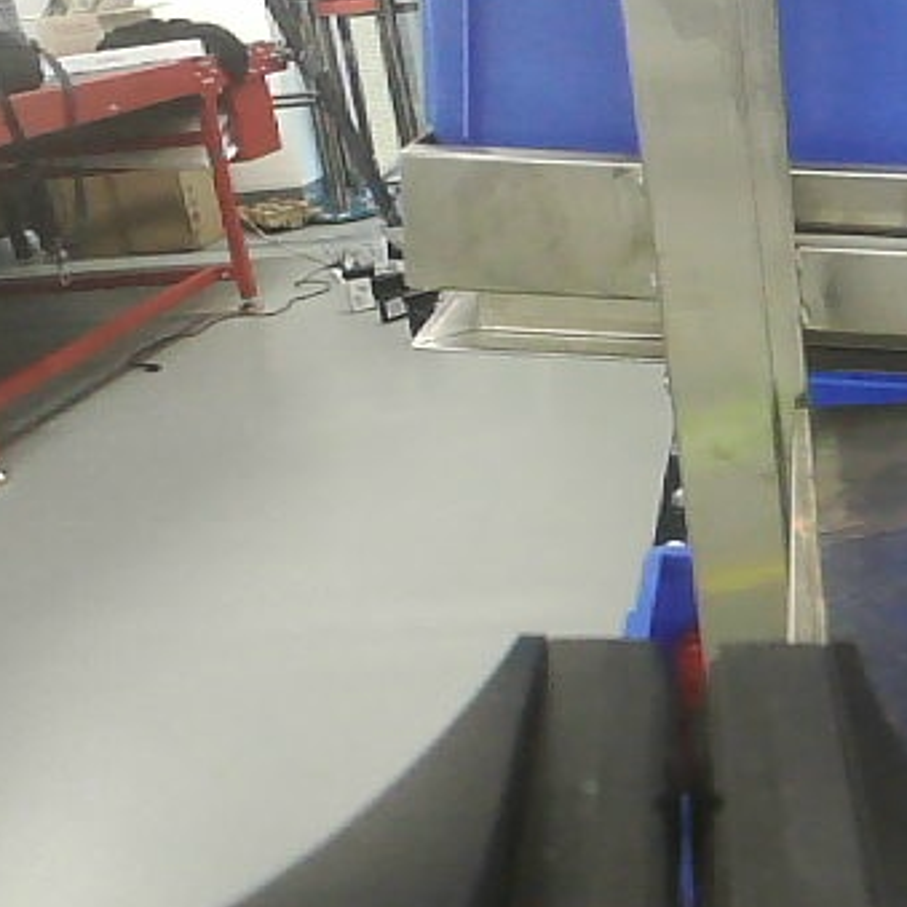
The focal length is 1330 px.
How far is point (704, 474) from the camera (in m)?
0.629
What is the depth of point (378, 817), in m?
0.092
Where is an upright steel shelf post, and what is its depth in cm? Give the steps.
Pixel: (713, 236)
Endpoints: (657, 247), (792, 230)
Size in pixels = sqrt((792 - 657)^2 + (247 - 230)^2) = 136 px
Actual size: about 6.1 cm
Depth = focal length * actual size / size in pixels = 1330 * 6.1 / 136 = 59.7 cm
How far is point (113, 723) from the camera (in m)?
1.796
